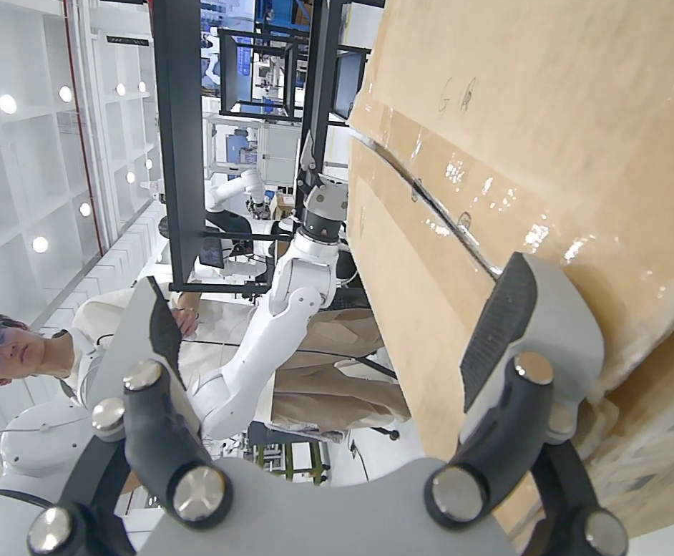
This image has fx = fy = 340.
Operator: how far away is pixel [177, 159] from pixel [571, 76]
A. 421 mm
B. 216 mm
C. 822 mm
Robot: C
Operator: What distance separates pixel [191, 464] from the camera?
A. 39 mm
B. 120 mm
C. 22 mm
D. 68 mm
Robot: D
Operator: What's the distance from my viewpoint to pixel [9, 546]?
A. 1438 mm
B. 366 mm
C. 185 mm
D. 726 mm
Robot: B
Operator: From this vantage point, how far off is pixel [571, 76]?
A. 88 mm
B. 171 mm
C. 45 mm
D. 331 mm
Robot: A
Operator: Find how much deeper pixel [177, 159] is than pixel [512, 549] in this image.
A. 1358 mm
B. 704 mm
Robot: B
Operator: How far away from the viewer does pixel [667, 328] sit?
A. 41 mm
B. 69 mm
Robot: B
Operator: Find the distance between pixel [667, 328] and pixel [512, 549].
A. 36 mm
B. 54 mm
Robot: B
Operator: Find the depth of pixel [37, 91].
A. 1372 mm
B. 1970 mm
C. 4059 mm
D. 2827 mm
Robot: C
